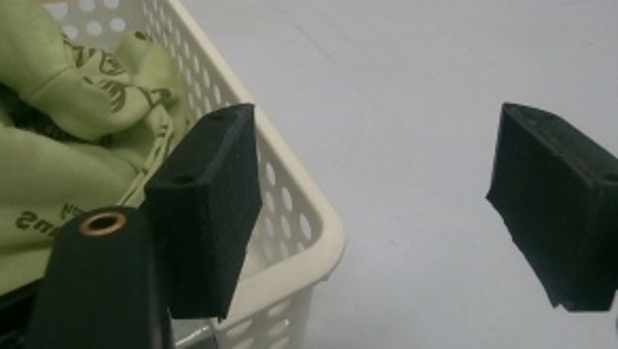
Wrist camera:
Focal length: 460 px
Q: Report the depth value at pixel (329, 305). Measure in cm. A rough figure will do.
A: approx. 21 centimetres
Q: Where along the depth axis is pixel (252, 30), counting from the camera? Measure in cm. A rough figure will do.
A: approx. 38 centimetres
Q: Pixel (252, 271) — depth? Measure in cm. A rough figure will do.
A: approx. 21 centimetres
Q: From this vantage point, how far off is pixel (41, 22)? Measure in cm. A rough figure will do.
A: approx. 17 centimetres
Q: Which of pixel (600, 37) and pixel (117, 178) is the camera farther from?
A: pixel (600, 37)
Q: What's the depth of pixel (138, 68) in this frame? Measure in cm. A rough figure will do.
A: approx. 25 centimetres
